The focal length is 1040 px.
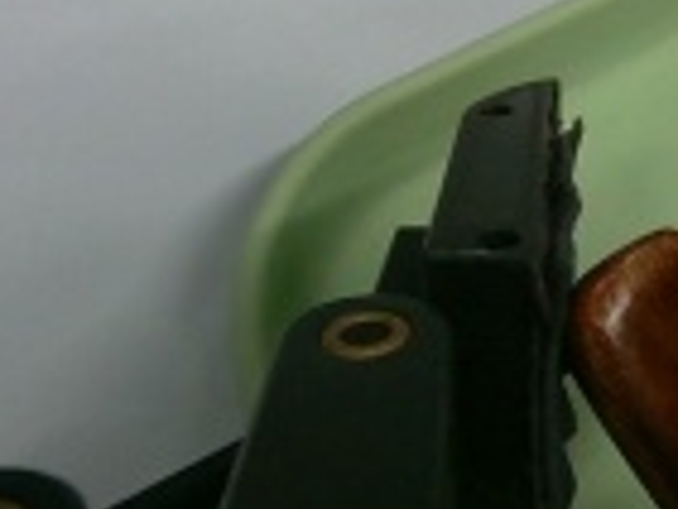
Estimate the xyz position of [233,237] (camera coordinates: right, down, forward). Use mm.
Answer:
(-12, -2, 131)

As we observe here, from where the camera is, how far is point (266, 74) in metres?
0.142

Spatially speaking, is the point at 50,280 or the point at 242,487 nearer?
the point at 242,487

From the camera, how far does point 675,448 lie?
0.278 feet

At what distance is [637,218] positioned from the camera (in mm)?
129

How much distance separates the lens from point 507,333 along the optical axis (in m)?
0.076

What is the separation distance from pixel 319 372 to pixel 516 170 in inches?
1.02

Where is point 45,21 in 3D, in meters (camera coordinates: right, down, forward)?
(-0.037, -0.030, 0.142)

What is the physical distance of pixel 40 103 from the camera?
0.449 ft

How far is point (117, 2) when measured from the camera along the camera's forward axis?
0.145 metres

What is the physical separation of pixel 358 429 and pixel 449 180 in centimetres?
2.7

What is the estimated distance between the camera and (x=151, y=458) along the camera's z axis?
4.66 inches

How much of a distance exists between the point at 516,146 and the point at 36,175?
6.6 centimetres

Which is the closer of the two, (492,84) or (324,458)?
(324,458)

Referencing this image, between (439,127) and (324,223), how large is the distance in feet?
0.064

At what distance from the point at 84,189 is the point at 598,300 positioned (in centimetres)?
6.9

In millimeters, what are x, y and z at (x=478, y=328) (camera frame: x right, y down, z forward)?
(10, 5, 76)

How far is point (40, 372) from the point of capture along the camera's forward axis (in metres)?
0.122

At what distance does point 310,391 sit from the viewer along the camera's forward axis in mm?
68

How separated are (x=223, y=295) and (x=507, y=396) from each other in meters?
0.056

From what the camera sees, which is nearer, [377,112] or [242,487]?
[242,487]
